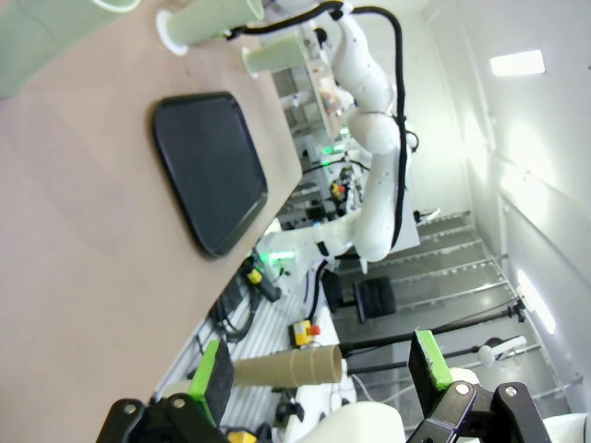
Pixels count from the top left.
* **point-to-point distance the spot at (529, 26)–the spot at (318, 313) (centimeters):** 323
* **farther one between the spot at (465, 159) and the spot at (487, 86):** spot at (465, 159)
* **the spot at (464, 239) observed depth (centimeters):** 475
